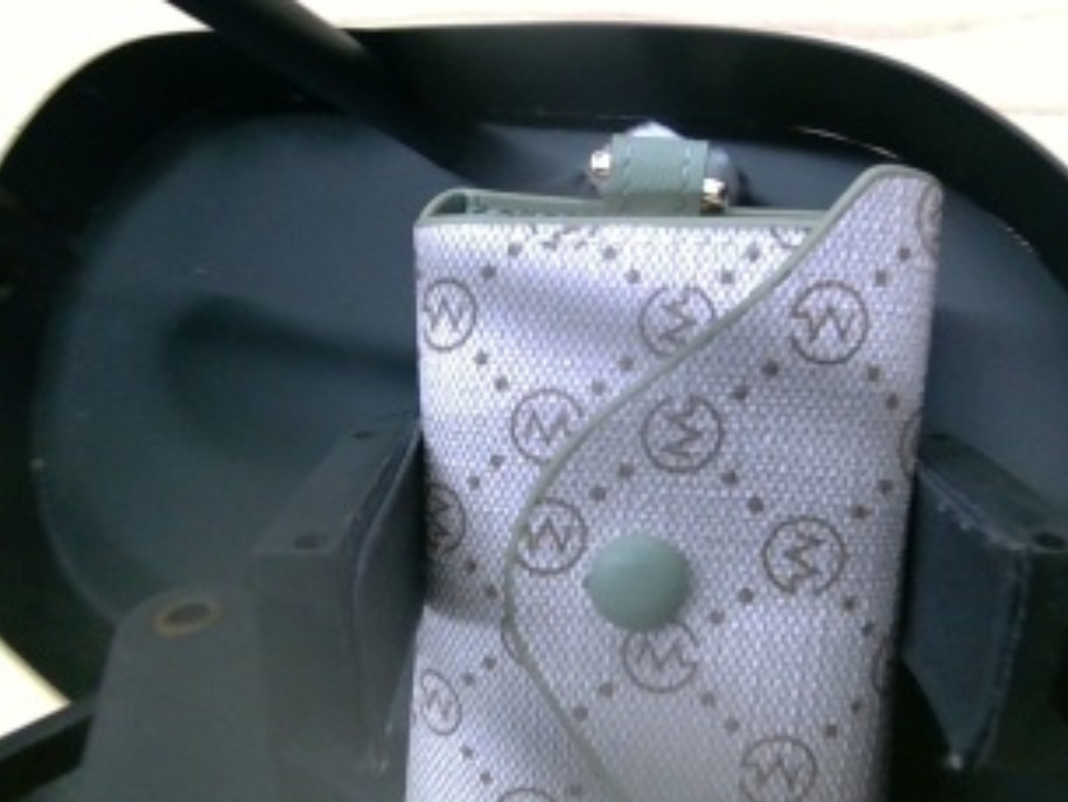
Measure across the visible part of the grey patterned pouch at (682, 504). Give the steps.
Real span ≈ 5.2 cm
Edges: (431, 500), (907, 508)
Apparent span = √((907 - 431)² + (508 - 500)²) = 476 px
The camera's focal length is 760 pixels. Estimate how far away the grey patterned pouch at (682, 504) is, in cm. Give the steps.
Depth = focal length × real span / apparent span = 760 × 5.2 / 476 = 8.3 cm
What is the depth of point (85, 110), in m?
0.211
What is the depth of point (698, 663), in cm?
8.2
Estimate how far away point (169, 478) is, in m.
0.204
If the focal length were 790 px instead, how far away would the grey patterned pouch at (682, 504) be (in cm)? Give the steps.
Depth = focal length × real span / apparent span = 790 × 5.2 / 476 = 8.6 cm
